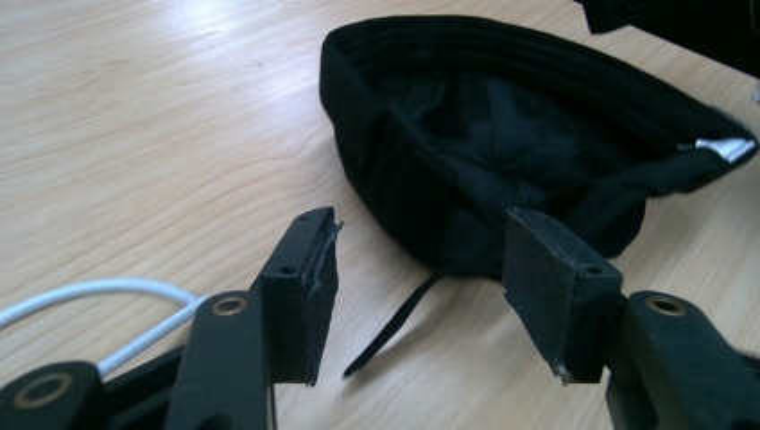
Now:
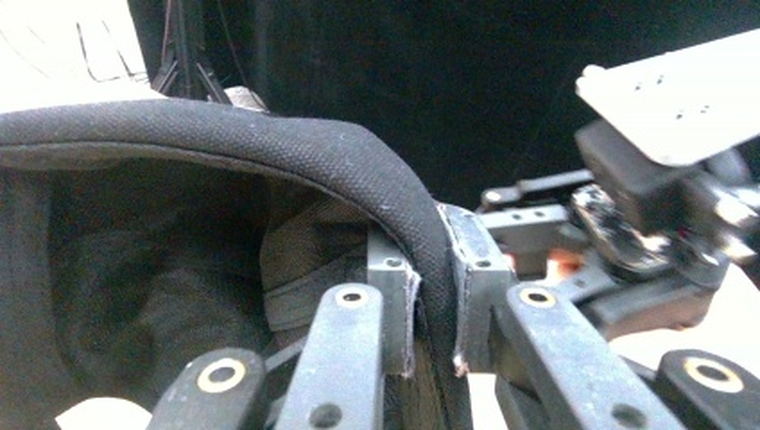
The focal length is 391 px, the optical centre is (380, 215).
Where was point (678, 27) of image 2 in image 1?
out of view
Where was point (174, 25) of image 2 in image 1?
out of view
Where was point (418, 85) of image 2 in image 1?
out of view
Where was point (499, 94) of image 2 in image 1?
out of view
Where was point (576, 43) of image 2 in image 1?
out of view
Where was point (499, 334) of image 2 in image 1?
on the gripper
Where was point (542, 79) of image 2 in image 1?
out of view
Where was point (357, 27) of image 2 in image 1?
out of view
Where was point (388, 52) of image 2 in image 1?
out of view
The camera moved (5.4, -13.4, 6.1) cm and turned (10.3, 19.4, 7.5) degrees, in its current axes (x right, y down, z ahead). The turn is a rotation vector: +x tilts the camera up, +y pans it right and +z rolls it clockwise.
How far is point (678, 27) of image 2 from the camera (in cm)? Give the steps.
In image 1: out of view, so can't triangulate
Depth ≈ 80.9 cm
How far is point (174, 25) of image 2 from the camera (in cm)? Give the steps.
In image 1: out of view, so can't triangulate
Depth ≈ 142.8 cm
